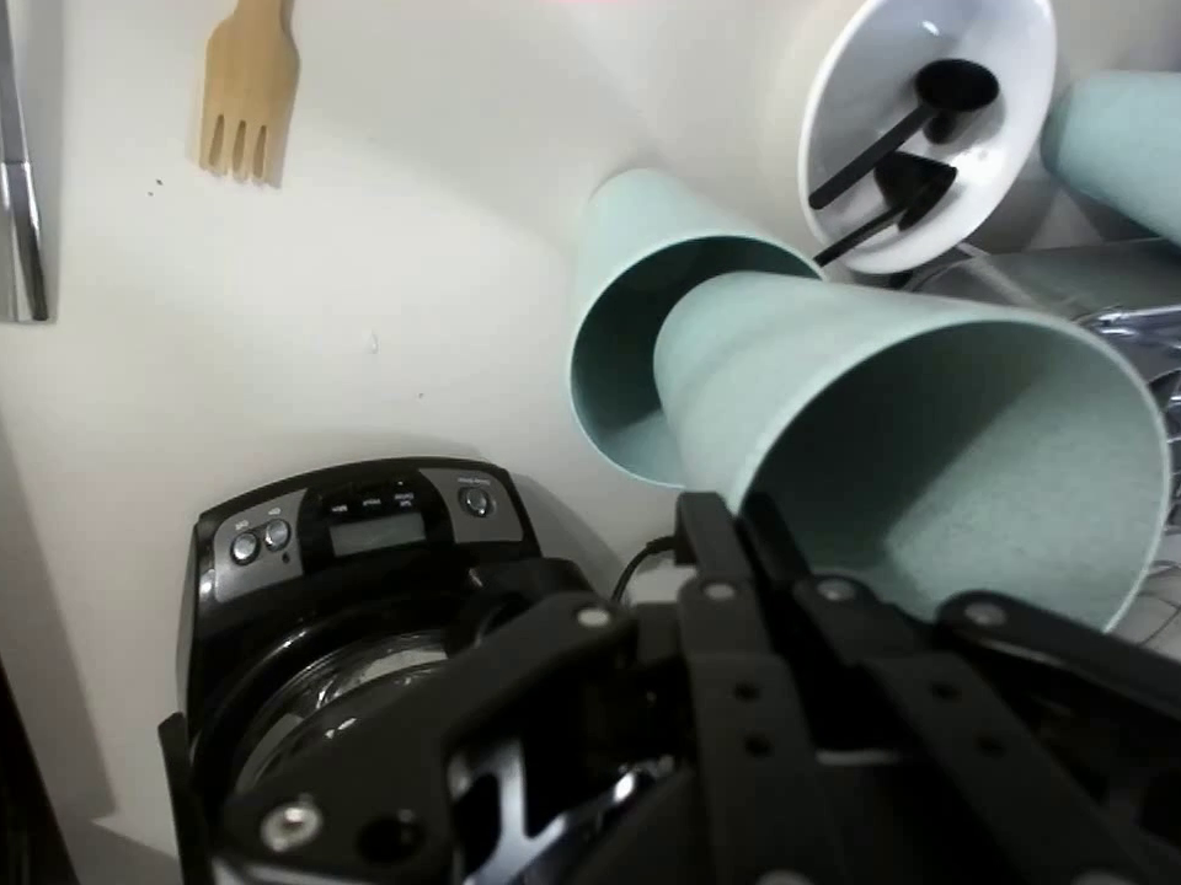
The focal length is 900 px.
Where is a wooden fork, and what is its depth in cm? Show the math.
Location: (249, 69)
Edge pixels: (205, 87), (294, 92)
Size in pixels = √((294 − 205)² + (92 − 87)²) = 89 px
Real size ≈ 2.8 cm
Depth = focal length × real size / size in pixels = 900 × 2.8 / 89 = 28.3 cm
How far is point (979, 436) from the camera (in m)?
0.211
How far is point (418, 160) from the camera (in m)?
0.338
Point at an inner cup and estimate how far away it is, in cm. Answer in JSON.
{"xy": [960, 477], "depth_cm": 21.6}
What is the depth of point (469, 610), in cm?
35.5
